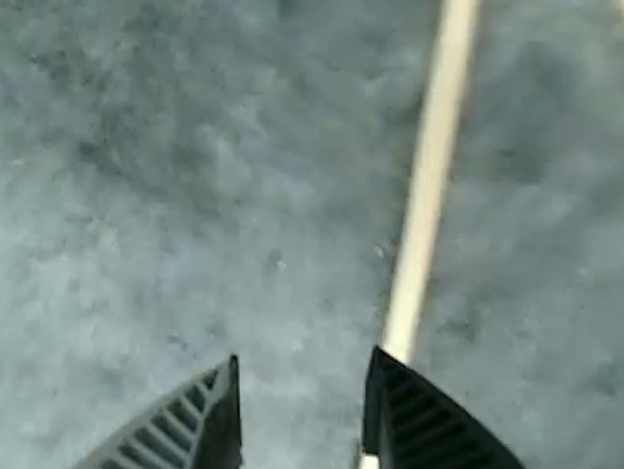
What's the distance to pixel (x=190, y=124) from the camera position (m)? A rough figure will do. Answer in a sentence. Pixel (x=190, y=124) sits 0.12 metres from the camera.
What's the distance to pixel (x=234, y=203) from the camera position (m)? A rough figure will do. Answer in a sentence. Pixel (x=234, y=203) sits 0.13 metres from the camera.
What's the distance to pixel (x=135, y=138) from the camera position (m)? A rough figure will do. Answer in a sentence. Pixel (x=135, y=138) sits 0.13 metres from the camera.
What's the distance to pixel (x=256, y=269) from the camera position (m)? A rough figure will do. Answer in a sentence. Pixel (x=256, y=269) sits 0.14 metres from the camera.
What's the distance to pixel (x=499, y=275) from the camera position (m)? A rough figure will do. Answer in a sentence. Pixel (x=499, y=275) sits 0.14 metres from the camera.
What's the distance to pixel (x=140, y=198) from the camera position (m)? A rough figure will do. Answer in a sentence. Pixel (x=140, y=198) sits 0.13 metres from the camera.
